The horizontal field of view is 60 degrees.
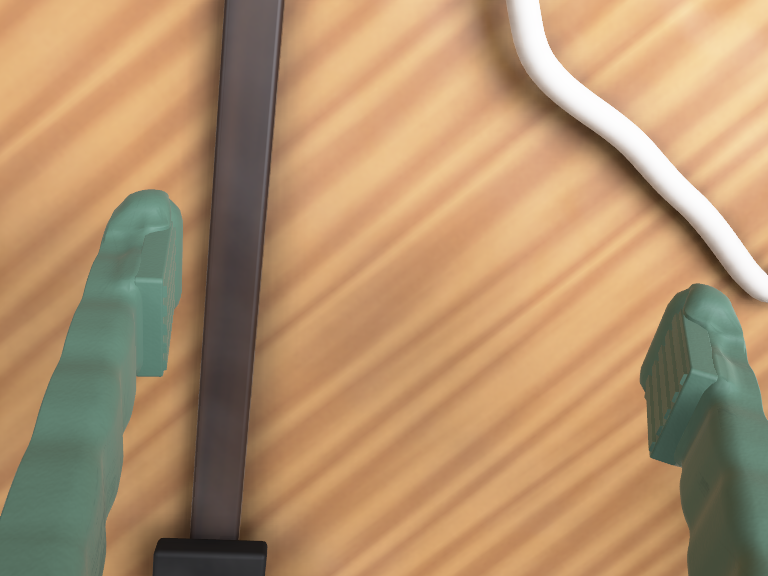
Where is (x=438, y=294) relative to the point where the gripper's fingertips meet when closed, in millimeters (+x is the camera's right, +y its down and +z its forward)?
(11, 2, 69)

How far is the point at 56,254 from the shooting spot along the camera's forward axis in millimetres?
225

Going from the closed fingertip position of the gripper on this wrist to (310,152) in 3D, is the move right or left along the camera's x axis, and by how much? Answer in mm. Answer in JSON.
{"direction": "left", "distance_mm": 35}

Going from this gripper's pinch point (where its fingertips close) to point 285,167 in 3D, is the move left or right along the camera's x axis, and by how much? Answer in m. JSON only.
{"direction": "left", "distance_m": 0.044}

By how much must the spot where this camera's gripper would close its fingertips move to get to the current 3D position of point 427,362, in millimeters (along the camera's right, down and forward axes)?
(7, 28, 75)

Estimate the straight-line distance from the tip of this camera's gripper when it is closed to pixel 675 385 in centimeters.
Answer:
6.6

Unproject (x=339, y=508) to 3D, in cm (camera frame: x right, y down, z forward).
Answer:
(-1.8, 8.8, 26.3)

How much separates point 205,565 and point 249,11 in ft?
0.62

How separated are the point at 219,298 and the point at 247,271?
1.3cm

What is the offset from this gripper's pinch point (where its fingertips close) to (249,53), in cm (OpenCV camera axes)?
(-5.1, -7.3, 2.8)

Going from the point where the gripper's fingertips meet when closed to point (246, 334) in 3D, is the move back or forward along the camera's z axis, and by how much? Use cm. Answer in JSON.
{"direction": "forward", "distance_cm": 5.1}

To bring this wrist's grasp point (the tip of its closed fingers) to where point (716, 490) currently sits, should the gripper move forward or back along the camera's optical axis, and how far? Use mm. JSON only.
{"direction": "back", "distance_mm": 60}

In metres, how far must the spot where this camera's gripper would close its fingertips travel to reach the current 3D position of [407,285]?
0.07

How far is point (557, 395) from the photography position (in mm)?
263

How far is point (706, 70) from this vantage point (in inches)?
9.31

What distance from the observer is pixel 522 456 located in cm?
26.8

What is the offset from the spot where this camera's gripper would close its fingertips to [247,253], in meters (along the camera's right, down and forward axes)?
(-0.055, -0.012, 0.044)

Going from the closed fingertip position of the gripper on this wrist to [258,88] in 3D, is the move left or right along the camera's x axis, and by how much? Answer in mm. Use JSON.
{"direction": "left", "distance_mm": 49}

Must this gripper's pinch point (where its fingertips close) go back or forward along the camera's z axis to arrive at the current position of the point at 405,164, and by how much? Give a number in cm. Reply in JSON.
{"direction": "forward", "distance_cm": 5.5}
